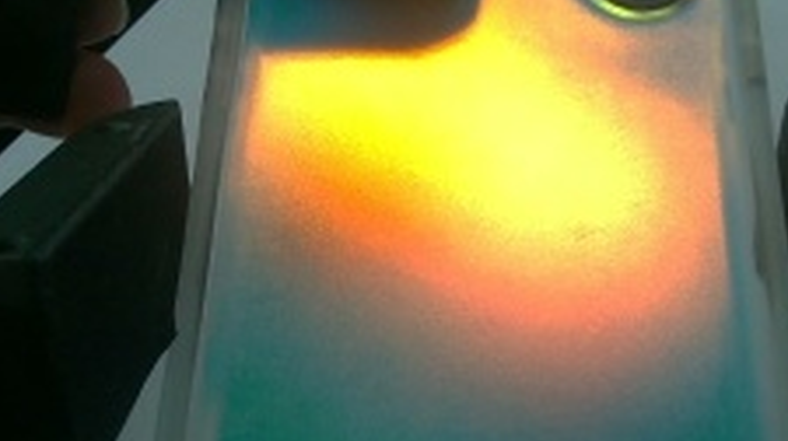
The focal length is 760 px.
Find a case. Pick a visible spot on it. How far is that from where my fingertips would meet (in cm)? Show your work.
Where the fingertips would meet: at (486, 205), depth ≈ 11.2 cm
Case: at (485, 397), depth ≈ 7.6 cm
Ahead = object depth - fingertip depth = 7.6 - 11.2 = -3.6 cm
Right of the fingertips ≈ -0.3 cm
Down from the fingertips ≈ 1.7 cm
Total distance = √(ahead² + right² + down²) = √((-3.6)² + (-0.3)² + 1.7²) = 4.0 cm
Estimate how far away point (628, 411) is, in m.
0.07
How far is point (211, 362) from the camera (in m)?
0.08
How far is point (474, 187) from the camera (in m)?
0.08
